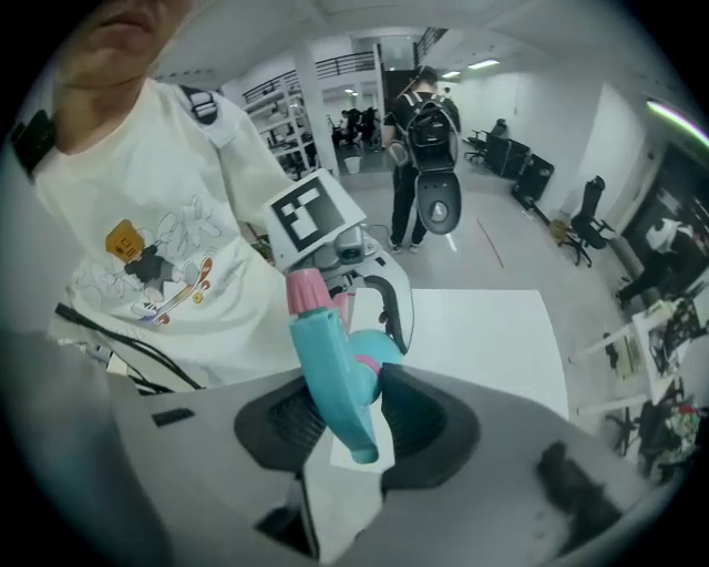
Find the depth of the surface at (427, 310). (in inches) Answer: Roughly 22.8 in from the viewpoint.
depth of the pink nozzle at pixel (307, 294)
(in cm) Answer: Close to 6.1 cm.
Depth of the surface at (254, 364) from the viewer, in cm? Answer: Depth: 23.1 cm.
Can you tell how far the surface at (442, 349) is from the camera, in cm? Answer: It's roughly 49.5 cm from the lens.
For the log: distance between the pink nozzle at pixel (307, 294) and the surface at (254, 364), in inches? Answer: I'd say 10.3 in.
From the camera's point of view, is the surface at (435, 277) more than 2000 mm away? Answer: no
